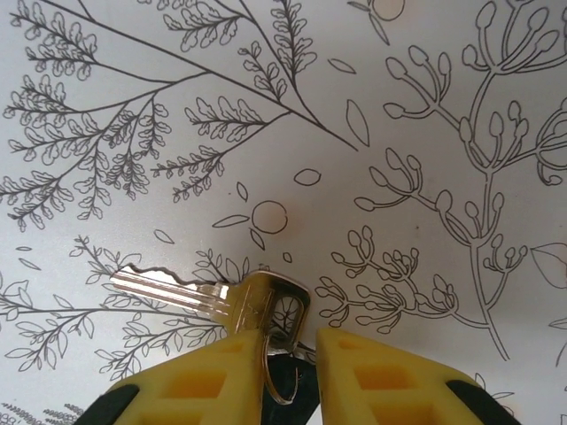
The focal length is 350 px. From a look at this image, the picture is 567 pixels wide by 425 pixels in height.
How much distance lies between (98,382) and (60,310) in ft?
0.084

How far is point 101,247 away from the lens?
0.295 feet

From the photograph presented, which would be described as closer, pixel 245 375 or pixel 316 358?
pixel 245 375

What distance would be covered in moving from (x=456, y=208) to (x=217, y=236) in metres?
0.061

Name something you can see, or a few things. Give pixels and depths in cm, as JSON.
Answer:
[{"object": "brass key", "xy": [252, 296], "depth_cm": 9.3}]

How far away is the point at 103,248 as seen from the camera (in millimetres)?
90

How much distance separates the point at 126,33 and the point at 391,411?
3.62 inches

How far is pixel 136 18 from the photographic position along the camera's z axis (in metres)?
0.075

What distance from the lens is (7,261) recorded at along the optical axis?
0.299 ft

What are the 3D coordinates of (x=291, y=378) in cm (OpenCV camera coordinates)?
(0.2, 4.8, 10.0)

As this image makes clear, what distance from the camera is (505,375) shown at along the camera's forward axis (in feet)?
0.334

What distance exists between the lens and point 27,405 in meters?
0.105

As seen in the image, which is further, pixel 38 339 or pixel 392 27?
pixel 38 339

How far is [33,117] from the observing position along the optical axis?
8.1 centimetres

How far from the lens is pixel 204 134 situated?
0.082 m

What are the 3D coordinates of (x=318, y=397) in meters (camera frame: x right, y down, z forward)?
(0.010, 0.055, 0.101)
